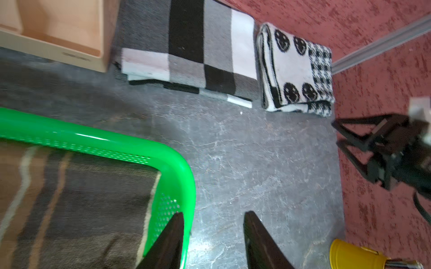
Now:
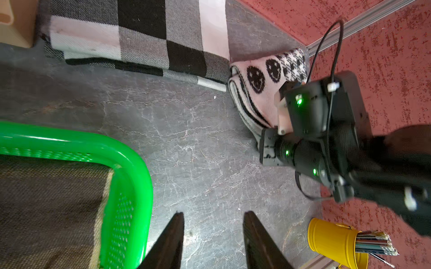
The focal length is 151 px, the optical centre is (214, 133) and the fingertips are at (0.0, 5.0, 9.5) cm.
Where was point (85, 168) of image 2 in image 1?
[141, 169]
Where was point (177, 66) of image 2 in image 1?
[211, 86]
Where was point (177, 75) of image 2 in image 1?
[211, 93]
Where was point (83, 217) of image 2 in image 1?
[137, 210]
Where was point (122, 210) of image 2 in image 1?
[165, 207]
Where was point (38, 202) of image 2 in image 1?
[107, 193]
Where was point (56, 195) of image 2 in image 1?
[119, 189]
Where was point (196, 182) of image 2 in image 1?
[222, 189]
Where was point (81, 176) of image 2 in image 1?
[138, 175]
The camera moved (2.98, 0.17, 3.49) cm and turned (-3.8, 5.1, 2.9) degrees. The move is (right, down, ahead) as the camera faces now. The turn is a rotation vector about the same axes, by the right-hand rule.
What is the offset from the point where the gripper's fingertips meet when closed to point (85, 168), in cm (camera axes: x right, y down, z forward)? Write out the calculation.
Match in image 1: (141, 169)
Lens distortion: small
Without the rotation = (141, 169) rotated by (3.8, -5.1, -2.9) degrees = (127, 164)
Shift in x = 127 - 85 = 42 px
Pixels from centre = 127 - 214 = -87 px
Depth = (focal length * move right - pixels from centre * move ahead) / shift = (151 * 2.98 - (-87) * 3.49) / 42 = (449.98 - (-303.63)) / 42 = 753.61 / 42 = 17.9 cm
Right of the camera ~ -15.2 cm
Down from the camera ~ 4.0 cm
Offset = (right, down, depth) - fingertips = (-15.2, 4.0, 17.9) - (0.0, 5.0, 9.5) = (-15.2, -1.0, 8.4) cm
If I closed now, would that point be between the fingertips? no
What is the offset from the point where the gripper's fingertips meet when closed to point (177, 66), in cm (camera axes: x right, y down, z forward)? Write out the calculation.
Match in image 1: (211, 86)
Lens distortion: small
Without the rotation = (211, 86) rotated by (3.8, -5.1, -2.9) degrees = (195, 75)
Shift in x = 195 - 177 = 18 px
Pixels from centre = 195 - 214 = -19 px
Depth = (focal length * move right - pixels from centre * move ahead) / shift = (151 * 2.98 - (-19) * 3.49) / 18 = (449.98 - (-66.31)) / 18 = 516.29 / 18 = 28.7 cm
Right of the camera ~ -7.0 cm
Down from the camera ~ -11.9 cm
Offset = (right, down, depth) - fingertips = (-7.0, -11.9, 28.7) - (0.0, 5.0, 9.5) = (-7.0, -16.9, 19.2) cm
If I closed now, would that point be between the fingertips? no
